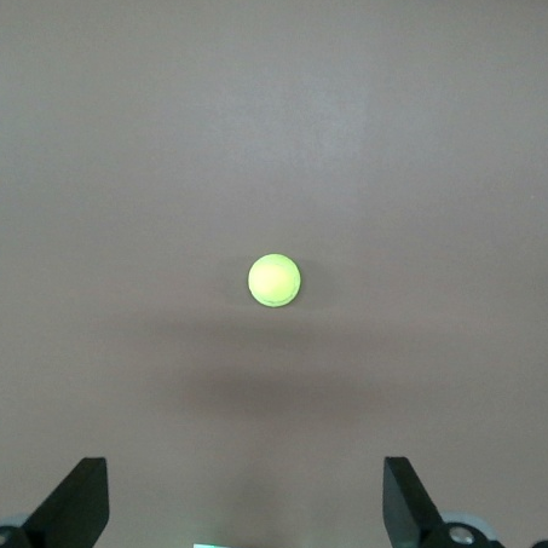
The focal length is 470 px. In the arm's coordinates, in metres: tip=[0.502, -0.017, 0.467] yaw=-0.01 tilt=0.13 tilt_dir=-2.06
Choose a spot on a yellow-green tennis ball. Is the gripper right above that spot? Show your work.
Yellow-green tennis ball: at (275, 275)
Spot straight below the gripper: (289, 270)
Offset right in the image ≈ -0.017 m
Offset up in the image ≈ -0.004 m
Image right, in the arm's axes = (cos(yaw), sin(yaw)) = (cos(-0.01), sin(-0.01)) = (1.000, -0.010)
Image up, in the arm's axes = (-sin(yaw), cos(yaw)) = (0.010, 1.000)
Move = offset right × image right + offset up × image up = -0.017 × (1.000, -0.010) + (-0.004) × (0.010, 1.000) = (-0.017, -0.004) m
Target = tip + move = (0.502, -0.017) + (-0.017, -0.004) = (0.485, -0.021) m
Distance to move = √((-0.017)² + (-0.004)²) = 0.017 m
Lined up (within 0.02 m)? 0.017 < 0.02, so yes
